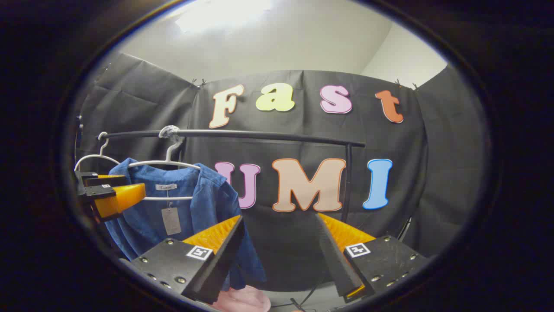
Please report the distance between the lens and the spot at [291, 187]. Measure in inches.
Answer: 25.6 inches
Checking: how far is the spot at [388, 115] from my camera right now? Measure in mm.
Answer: 617 millimetres
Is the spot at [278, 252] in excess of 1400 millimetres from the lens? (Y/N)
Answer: N
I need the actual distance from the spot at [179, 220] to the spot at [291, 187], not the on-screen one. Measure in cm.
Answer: 50.9 centimetres
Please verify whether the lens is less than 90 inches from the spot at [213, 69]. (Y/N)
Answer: Y
